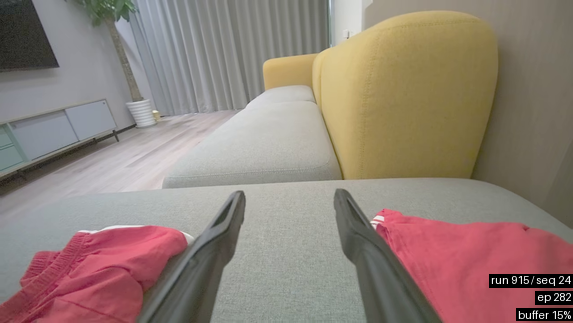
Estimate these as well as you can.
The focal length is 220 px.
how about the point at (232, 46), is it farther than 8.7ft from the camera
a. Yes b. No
a
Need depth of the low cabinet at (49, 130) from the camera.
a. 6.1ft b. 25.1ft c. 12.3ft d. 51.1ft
a
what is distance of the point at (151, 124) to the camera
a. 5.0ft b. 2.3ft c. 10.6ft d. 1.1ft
c
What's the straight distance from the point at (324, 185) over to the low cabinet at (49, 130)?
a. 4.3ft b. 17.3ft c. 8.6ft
c
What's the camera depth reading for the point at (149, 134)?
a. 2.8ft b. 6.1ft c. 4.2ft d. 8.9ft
d
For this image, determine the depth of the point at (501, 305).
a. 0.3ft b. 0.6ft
b
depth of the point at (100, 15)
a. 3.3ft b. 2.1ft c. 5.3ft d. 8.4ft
d
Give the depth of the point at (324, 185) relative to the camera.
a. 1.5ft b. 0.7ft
a
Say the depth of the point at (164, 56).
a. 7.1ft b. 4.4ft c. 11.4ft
c
